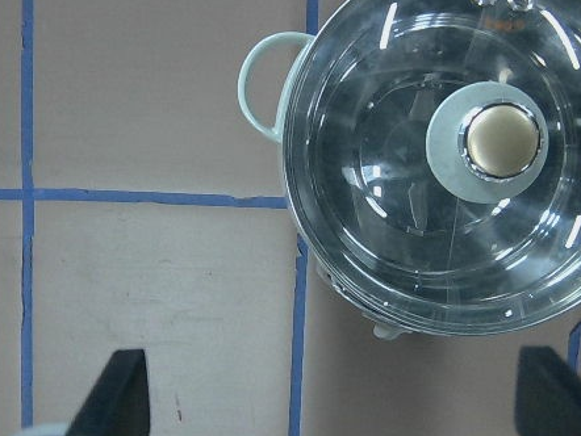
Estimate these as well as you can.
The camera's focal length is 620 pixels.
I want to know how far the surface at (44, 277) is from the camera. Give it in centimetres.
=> ~53.4 cm.
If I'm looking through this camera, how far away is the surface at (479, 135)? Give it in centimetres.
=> ~32.4 cm.
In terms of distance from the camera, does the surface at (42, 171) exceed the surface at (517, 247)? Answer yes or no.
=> Yes.
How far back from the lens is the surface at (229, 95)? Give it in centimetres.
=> ~51.7 cm.
